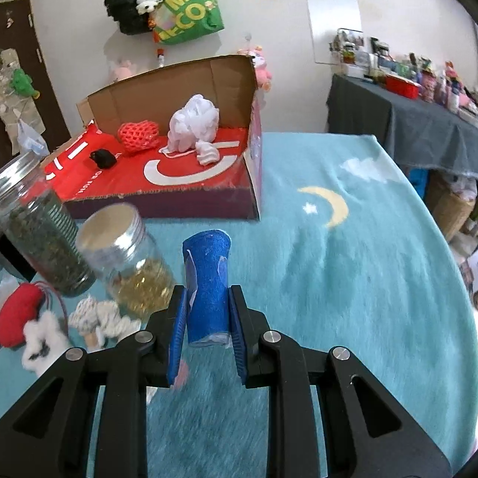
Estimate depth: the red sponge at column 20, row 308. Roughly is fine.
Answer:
6in
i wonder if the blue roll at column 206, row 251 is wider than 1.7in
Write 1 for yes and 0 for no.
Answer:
0
